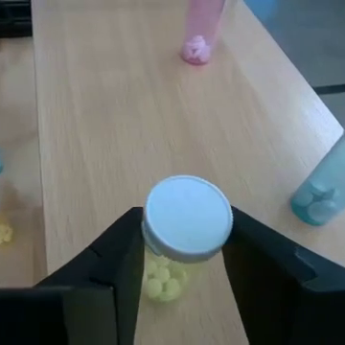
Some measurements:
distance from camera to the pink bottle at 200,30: 8.5 inches.
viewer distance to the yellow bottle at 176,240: 3.4 inches.
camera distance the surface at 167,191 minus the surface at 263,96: -5.1 inches.
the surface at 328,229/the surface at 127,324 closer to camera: The surface at 127,324.
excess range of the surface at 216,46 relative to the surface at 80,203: 3.8 inches.
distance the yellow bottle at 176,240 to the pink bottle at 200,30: 7.0 inches.
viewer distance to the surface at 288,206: 6.8 inches.
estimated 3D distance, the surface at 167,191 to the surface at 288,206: 4.0 inches.
